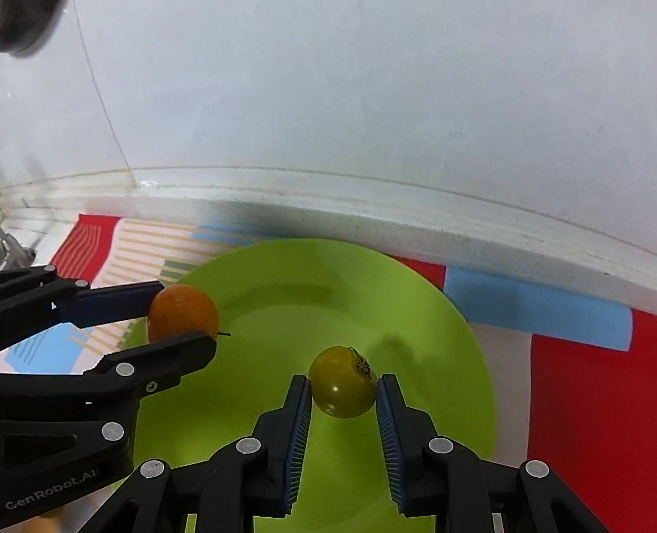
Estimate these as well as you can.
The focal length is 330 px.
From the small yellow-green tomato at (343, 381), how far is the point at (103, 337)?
I'd say 20.4 cm.
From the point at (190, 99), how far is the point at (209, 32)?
I'd say 5.2 cm.
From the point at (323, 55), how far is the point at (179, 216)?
I'd say 17.5 cm.
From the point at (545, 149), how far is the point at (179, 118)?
I'd say 23.3 cm.
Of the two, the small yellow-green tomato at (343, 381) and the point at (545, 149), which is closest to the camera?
the small yellow-green tomato at (343, 381)
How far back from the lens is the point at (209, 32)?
Around 14.4 cm.
